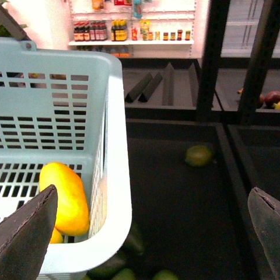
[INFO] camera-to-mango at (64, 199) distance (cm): 29.4
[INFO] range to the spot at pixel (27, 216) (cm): 7.6
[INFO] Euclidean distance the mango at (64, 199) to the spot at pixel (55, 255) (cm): 17.6
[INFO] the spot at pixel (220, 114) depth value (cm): 86.2
